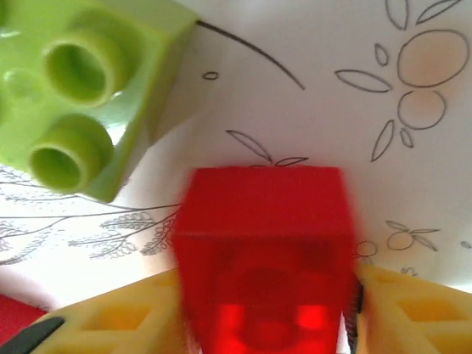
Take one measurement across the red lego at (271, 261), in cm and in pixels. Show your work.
True size ~ 3.0 cm
Edges: (177, 261), (353, 261)
Size in pixels = 353 - 177 = 176 px
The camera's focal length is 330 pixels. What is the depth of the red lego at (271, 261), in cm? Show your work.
Depth = focal length * true size / size in pixels = 330 * 3.0 / 176 = 5.6 cm
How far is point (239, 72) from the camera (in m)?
0.063
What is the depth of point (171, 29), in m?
0.046
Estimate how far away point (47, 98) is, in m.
0.046
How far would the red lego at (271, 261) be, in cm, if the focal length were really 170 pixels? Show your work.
Depth = focal length * true size / size in pixels = 170 * 3.0 / 176 = 2.9 cm
